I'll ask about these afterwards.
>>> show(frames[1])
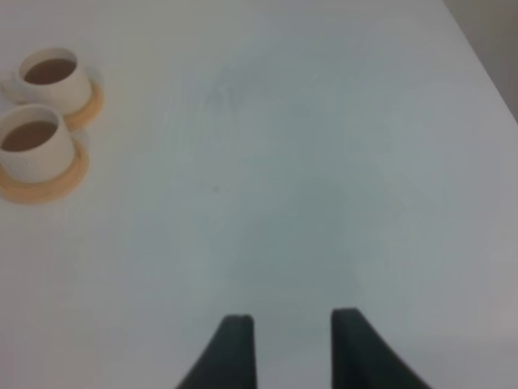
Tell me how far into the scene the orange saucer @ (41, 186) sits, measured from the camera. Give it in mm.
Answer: 450 millimeters.
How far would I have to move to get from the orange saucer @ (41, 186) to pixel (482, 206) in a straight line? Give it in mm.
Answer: Somewhere around 357 millimeters.
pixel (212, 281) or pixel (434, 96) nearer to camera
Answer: pixel (212, 281)
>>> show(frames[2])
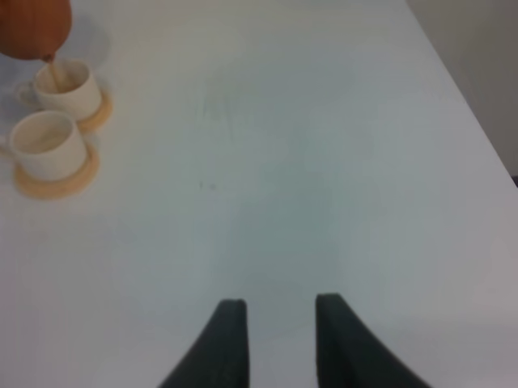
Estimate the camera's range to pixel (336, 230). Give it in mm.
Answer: Estimated at 432 millimeters.
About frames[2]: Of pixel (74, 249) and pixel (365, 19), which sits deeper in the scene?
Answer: Pixel (365, 19), I'd say.
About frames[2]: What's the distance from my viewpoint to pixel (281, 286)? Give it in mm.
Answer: Maybe 398 millimeters.
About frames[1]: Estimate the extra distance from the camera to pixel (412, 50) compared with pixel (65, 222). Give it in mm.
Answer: 140 millimeters behind.
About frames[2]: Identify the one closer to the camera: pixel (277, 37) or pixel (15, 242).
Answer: Closer: pixel (15, 242)
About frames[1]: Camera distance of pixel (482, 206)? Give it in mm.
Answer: Estimated at 450 millimeters.
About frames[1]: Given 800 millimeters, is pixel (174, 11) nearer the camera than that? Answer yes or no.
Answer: yes
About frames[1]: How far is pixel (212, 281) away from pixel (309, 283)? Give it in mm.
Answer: ~72 millimeters
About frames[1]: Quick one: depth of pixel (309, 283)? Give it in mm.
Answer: It's about 406 millimeters away.
